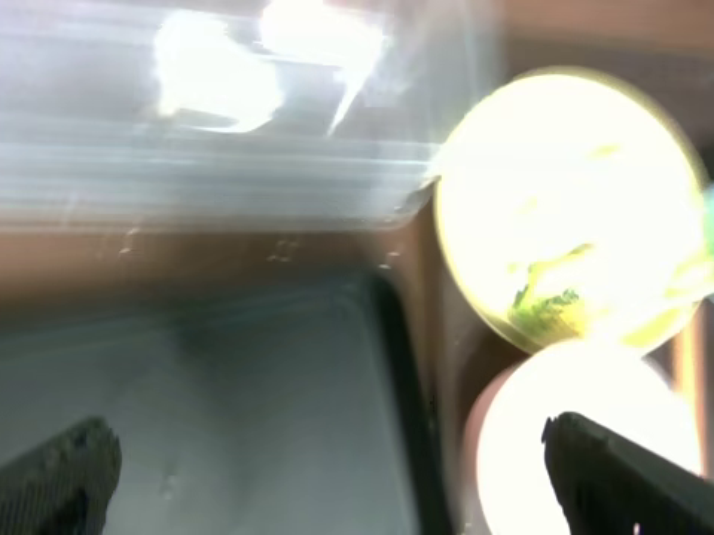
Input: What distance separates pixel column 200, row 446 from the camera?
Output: 24.6 cm
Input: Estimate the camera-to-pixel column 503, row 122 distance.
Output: 31.4 cm
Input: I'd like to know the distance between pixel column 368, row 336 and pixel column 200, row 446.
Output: 10.9 cm
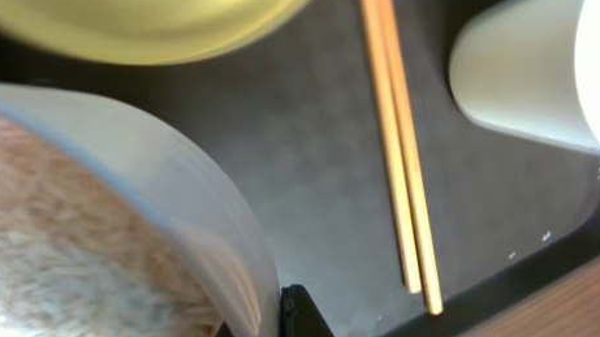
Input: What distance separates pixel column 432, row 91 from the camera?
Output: 22.5 cm
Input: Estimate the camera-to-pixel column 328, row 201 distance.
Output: 21.7 cm
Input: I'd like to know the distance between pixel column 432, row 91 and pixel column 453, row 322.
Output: 13.0 cm
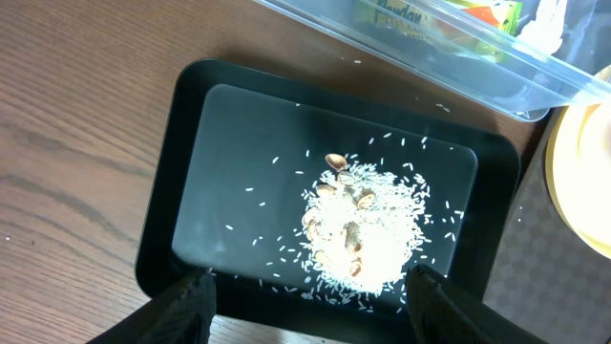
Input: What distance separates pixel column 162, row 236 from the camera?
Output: 25.4 cm
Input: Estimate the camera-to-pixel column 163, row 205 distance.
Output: 24.5 cm
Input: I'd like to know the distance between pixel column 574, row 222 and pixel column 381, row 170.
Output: 18.0 cm
